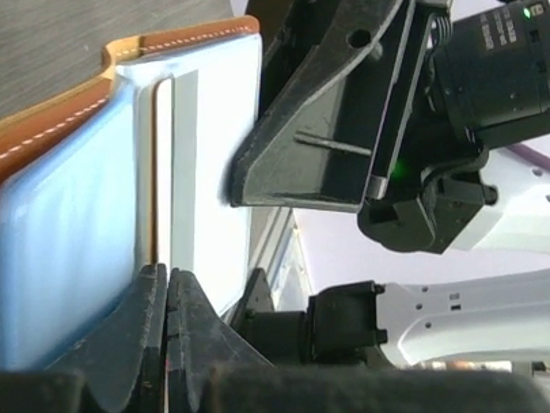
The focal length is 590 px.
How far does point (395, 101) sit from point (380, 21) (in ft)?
0.130

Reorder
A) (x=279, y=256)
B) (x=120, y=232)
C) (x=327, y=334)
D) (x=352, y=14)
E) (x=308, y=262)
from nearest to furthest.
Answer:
(x=120, y=232) < (x=352, y=14) < (x=327, y=334) < (x=279, y=256) < (x=308, y=262)

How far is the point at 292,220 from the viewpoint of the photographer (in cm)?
89.1

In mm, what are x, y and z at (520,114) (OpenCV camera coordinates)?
(118, -45, 309)

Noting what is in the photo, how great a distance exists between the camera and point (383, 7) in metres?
0.219

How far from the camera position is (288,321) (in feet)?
1.929

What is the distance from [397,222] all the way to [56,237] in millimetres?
282

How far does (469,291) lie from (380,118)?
0.336 meters

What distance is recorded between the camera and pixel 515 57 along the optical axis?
0.296 meters

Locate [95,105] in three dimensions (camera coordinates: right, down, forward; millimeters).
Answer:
(-36, -21, 115)

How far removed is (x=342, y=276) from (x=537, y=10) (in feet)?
2.143

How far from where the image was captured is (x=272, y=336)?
0.580m

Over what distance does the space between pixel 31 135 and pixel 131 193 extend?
34 mm

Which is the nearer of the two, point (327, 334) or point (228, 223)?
point (228, 223)

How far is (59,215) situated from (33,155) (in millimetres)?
12

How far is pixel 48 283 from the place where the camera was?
0.101 m

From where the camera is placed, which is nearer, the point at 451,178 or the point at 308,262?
the point at 451,178

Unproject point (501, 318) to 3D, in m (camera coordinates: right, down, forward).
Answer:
(0.176, 0.089, 0.502)

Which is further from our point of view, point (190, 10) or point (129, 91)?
point (190, 10)

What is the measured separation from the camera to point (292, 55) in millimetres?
236

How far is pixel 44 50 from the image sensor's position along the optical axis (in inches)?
13.41

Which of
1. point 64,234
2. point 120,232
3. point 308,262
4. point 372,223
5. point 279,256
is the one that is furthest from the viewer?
point 308,262

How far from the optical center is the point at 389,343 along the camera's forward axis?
0.530 m
